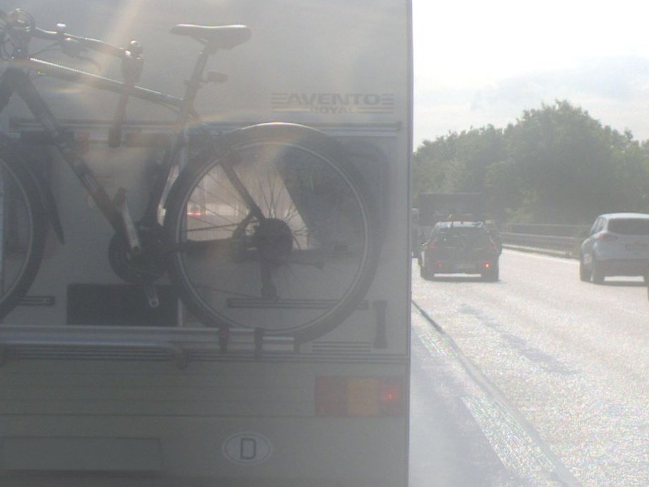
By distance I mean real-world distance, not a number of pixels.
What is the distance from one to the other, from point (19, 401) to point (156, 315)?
528mm

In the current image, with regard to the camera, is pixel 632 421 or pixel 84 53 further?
pixel 632 421

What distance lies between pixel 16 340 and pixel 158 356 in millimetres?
446

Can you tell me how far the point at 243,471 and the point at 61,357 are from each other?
775mm

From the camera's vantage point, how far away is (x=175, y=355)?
7.74 metres

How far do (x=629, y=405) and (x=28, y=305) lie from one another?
12.5 meters

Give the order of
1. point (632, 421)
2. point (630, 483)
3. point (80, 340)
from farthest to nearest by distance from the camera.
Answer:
point (632, 421) → point (630, 483) → point (80, 340)

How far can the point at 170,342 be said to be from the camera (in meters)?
8.02

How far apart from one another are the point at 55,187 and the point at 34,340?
62 centimetres

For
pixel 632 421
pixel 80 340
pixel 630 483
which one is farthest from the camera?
pixel 632 421

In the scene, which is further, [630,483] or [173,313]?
[630,483]

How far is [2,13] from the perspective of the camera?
797 cm

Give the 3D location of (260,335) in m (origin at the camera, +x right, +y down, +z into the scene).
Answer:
(-0.21, 0.30, 8.08)

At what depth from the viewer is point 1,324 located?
803cm

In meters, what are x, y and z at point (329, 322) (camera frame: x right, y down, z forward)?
(0.02, 0.26, 8.12)

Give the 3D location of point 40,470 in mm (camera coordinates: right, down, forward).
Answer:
(-950, 754, 8200)

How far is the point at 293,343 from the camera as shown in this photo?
26.6ft

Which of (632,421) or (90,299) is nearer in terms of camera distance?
(90,299)

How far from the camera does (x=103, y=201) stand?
784 cm

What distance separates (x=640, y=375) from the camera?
23165mm

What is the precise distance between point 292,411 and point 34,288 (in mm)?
939

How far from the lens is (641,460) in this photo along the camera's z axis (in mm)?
15366

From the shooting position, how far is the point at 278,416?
319 inches
